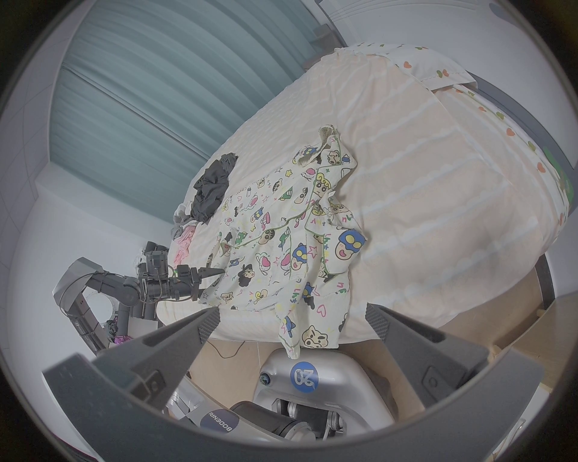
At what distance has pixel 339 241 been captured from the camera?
223 millimetres

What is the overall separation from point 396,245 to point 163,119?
2044 millimetres

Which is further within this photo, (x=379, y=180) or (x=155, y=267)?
(x=155, y=267)

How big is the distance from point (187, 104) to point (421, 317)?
1.976m

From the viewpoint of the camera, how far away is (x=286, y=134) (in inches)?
21.90

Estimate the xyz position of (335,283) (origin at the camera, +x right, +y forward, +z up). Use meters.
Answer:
(0.071, 0.226, -0.080)

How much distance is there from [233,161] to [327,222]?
757 millimetres

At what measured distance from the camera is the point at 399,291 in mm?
187

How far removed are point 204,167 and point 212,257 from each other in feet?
3.942

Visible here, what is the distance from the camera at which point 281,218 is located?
386mm

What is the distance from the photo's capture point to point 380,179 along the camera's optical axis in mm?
261

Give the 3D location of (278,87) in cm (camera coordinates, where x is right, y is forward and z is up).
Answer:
(-9.2, 111.6, 132.0)

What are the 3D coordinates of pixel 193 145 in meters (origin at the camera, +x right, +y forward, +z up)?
(-1.066, 1.435, 0.953)

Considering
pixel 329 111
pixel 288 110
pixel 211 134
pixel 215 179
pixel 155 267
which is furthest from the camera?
pixel 211 134

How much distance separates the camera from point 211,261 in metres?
0.520

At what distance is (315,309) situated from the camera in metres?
0.253

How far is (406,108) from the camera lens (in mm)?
233

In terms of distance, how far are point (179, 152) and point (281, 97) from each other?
52.83 inches

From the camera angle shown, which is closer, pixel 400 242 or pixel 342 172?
pixel 400 242

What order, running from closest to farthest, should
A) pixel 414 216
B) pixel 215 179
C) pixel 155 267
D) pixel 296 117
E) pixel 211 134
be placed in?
pixel 414 216 → pixel 155 267 → pixel 296 117 → pixel 215 179 → pixel 211 134

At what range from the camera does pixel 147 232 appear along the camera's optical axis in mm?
2002

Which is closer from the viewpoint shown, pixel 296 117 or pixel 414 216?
pixel 414 216
